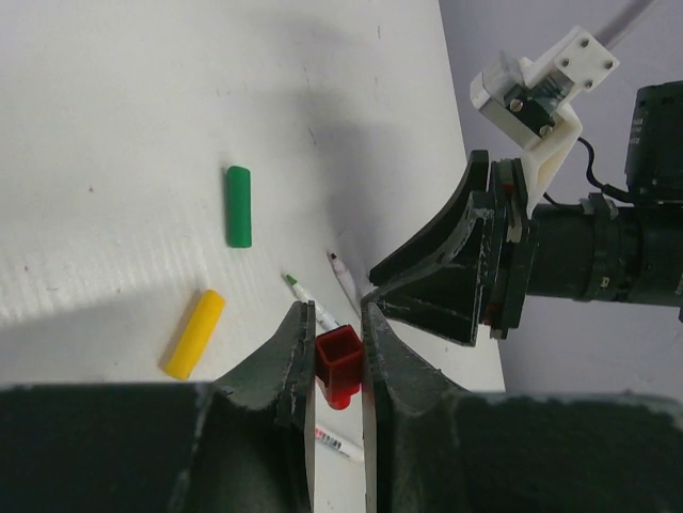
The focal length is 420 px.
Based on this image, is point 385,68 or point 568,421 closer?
point 568,421

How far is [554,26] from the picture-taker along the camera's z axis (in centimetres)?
45.6

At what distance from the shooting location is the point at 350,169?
0.312 metres

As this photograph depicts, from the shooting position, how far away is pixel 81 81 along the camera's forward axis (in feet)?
0.545

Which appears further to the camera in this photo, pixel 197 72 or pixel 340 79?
pixel 340 79

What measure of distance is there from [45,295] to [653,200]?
0.961 feet

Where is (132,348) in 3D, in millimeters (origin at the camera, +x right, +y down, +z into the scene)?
(-88, 37, 175)

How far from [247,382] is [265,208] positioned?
0.173 meters

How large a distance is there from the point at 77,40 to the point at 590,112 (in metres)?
0.486

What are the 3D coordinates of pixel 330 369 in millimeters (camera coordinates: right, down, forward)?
(-4, 33, 126)

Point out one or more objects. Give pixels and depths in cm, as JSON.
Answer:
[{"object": "red plastic cap", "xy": [339, 359], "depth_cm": 13.1}, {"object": "white tabletop", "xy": [128, 107], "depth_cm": 18.1}, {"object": "yellow cylindrical cap", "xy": [193, 333], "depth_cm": 19.0}, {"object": "green cylindrical cap", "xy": [239, 206], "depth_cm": 21.7}]

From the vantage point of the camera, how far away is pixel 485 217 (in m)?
0.213

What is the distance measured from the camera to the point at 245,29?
9.38 inches

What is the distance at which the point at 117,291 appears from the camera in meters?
0.172

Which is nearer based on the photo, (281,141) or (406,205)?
(281,141)

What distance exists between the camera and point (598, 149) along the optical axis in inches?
18.29

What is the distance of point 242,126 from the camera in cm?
23.2

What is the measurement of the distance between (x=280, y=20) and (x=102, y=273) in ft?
0.627
